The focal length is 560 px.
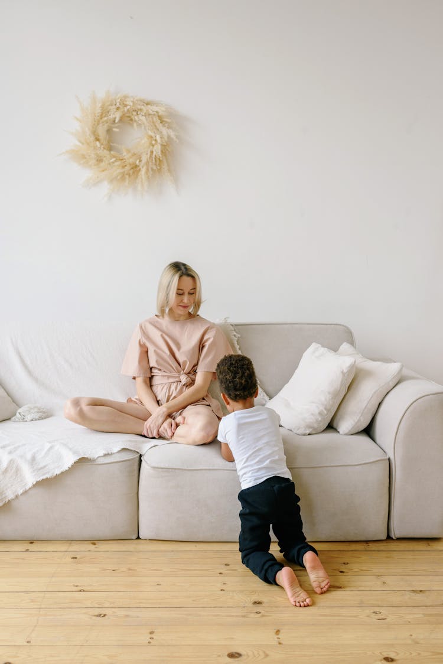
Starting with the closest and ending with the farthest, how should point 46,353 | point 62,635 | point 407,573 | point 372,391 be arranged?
point 62,635 < point 407,573 < point 372,391 < point 46,353

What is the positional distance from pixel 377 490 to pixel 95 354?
1.32m

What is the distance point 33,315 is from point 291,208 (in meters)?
1.40

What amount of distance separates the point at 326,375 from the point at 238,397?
464mm

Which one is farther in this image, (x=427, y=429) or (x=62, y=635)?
(x=427, y=429)

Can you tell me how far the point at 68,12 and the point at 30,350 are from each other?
1.62 m

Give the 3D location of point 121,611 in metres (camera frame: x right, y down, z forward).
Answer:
(-0.28, 0.77, 1.56)

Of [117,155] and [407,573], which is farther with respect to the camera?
[117,155]

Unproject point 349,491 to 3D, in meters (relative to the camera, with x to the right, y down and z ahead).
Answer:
(0.45, 0.56, 1.96)

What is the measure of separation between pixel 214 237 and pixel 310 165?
1.96ft

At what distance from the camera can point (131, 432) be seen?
2.18m

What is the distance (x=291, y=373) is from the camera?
2.53m

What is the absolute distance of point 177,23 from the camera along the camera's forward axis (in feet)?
8.87

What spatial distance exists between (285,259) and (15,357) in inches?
54.0

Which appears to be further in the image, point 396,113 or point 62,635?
point 396,113

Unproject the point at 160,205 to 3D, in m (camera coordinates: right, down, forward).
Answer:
(-0.30, -0.63, 2.79)

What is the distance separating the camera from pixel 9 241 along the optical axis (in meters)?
2.79

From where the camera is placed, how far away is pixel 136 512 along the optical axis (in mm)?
1993

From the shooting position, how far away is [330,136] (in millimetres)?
2785

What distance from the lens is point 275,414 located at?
1905mm

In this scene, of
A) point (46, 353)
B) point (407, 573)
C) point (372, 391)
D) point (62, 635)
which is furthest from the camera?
point (46, 353)

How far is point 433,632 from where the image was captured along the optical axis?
1.46 meters

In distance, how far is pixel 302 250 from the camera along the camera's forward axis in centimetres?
284
